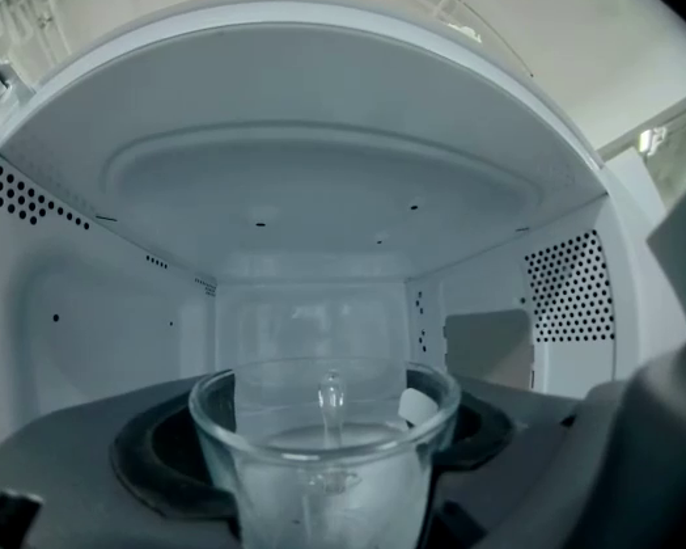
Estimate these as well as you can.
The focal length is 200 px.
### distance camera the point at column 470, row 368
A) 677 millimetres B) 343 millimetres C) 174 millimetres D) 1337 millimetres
C

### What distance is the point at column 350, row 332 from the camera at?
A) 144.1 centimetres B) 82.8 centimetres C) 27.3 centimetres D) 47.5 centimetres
C

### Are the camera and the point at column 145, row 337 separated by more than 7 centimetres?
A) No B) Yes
B

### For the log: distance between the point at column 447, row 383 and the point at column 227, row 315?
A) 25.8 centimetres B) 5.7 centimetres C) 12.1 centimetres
A

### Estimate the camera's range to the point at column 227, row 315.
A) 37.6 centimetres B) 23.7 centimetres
B

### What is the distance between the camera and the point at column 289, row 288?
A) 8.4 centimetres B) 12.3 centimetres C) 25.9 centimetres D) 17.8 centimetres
C

